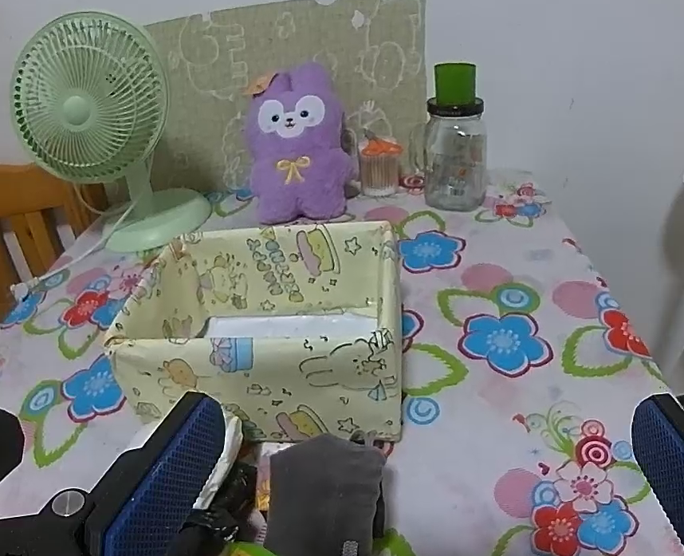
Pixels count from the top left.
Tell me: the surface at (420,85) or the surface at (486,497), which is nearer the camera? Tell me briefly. The surface at (486,497) is closer to the camera.
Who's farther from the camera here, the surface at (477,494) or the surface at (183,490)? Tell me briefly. The more distant is the surface at (477,494).
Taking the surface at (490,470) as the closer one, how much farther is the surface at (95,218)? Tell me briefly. Around 475 mm deeper.
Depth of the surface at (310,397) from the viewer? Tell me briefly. It's roughly 306 mm from the lens.
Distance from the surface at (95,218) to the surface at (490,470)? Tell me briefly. It's about 742 mm.
